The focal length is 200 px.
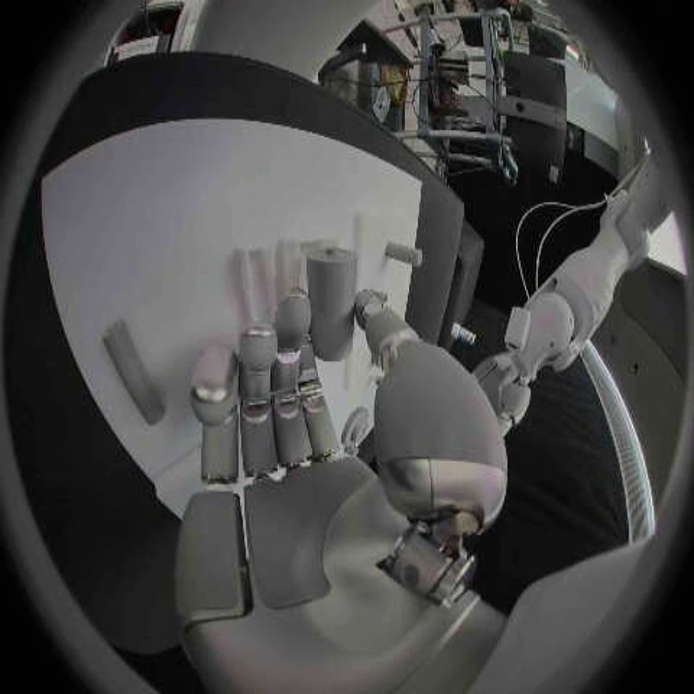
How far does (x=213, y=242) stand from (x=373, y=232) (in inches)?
6.40

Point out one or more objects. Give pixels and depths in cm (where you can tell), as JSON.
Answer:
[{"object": "flat grey bar", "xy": [130, 372]}, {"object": "upright grey cylinder", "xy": [328, 297], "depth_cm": 12.3}]

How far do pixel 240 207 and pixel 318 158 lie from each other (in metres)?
0.073

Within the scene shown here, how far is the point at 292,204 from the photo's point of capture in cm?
12.7

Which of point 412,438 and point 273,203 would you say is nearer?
point 412,438

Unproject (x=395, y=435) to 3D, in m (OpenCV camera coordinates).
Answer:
(0.018, 0.024, 0.061)

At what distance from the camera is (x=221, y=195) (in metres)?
0.090

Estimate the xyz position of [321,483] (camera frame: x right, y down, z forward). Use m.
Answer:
(-0.008, 0.044, 0.071)

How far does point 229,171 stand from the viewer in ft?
0.289

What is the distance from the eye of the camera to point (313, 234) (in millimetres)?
149

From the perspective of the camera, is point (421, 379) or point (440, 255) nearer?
point (421, 379)

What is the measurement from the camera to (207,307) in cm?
10.5

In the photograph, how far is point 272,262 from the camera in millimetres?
127

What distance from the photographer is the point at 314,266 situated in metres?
0.117

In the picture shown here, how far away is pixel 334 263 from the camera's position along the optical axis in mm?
114

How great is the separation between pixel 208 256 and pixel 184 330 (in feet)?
0.131

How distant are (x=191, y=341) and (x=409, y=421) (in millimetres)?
129
